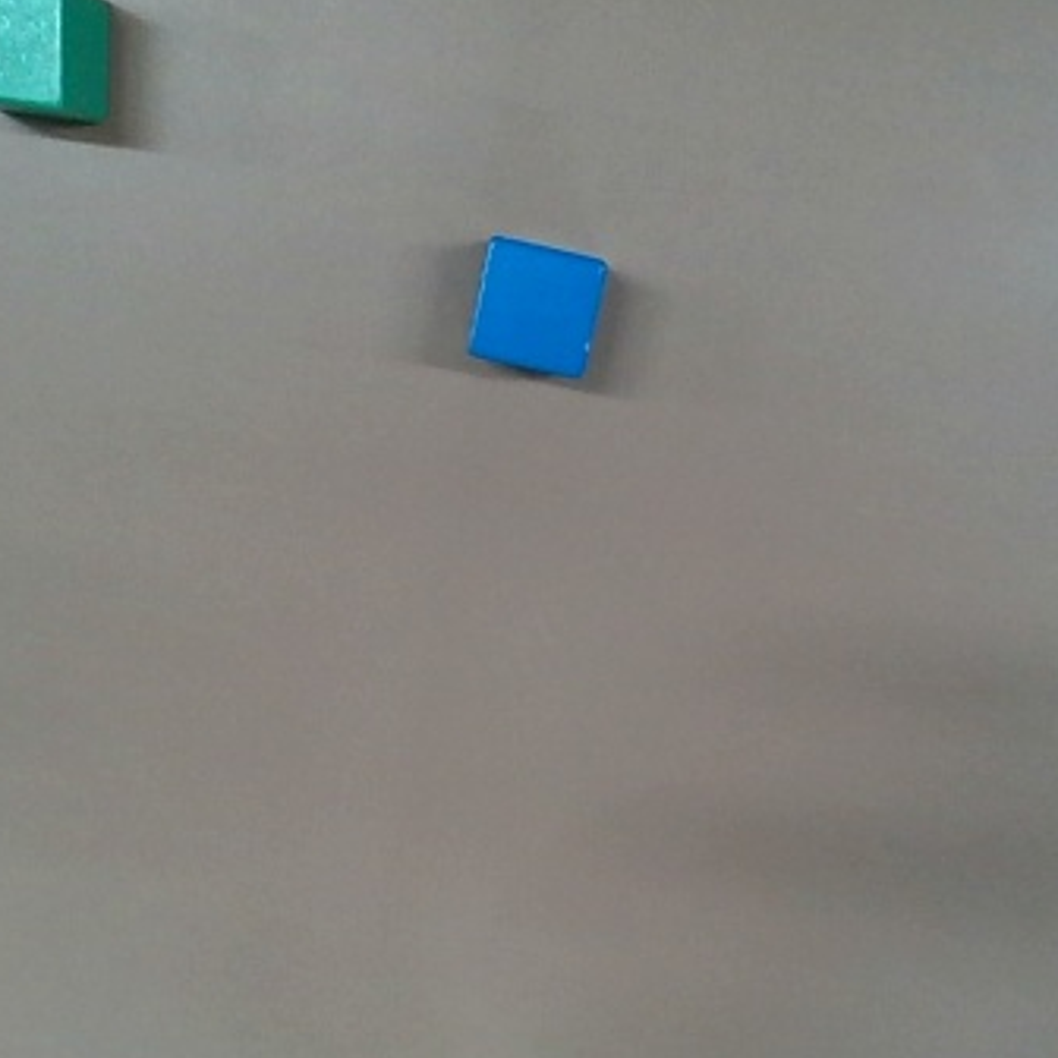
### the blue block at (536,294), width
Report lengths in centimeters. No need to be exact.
5

